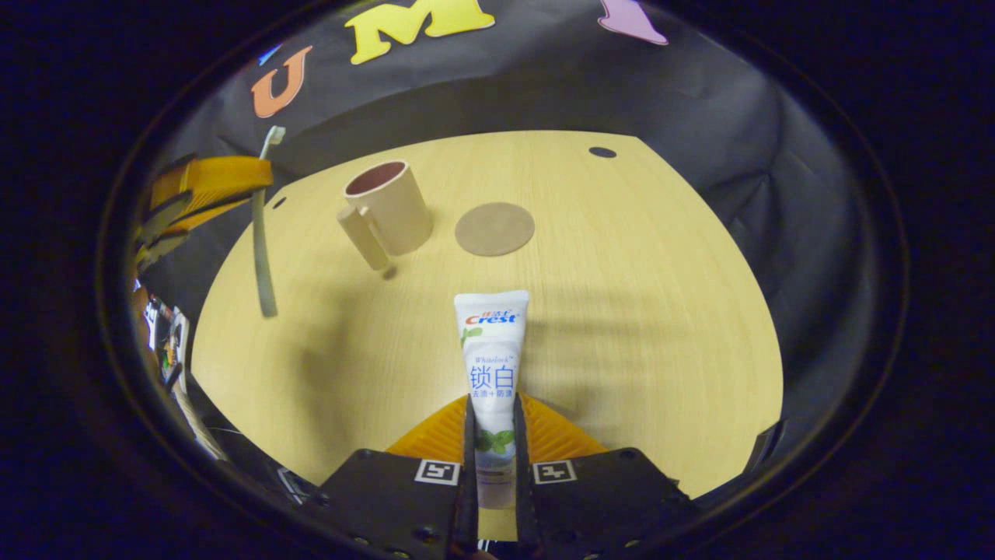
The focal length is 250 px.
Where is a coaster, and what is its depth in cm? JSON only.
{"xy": [495, 228], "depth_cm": 28.4}
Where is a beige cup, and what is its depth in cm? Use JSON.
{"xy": [385, 218], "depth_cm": 23.0}
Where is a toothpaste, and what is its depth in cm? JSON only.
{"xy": [488, 312], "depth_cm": 14.7}
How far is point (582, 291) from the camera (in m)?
0.226
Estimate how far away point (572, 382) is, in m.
0.179
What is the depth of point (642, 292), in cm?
21.8
